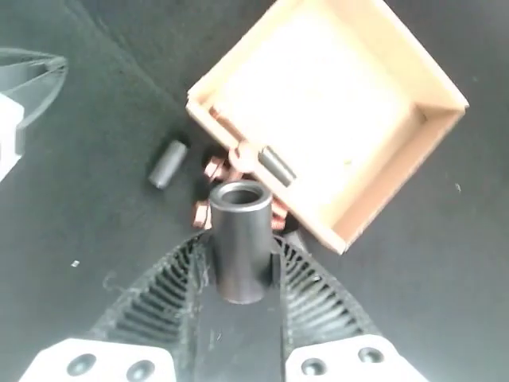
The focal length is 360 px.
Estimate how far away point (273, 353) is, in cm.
30.0
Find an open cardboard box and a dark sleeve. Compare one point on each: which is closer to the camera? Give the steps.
Open cardboard box: at (398, 72), depth ≈ 30.1 cm
Dark sleeve: at (242, 220), depth ≈ 11.1 cm
Compare the depths: 11.1 < 30.1
Closer to the camera: dark sleeve
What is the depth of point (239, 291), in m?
0.123
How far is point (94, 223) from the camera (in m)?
0.271
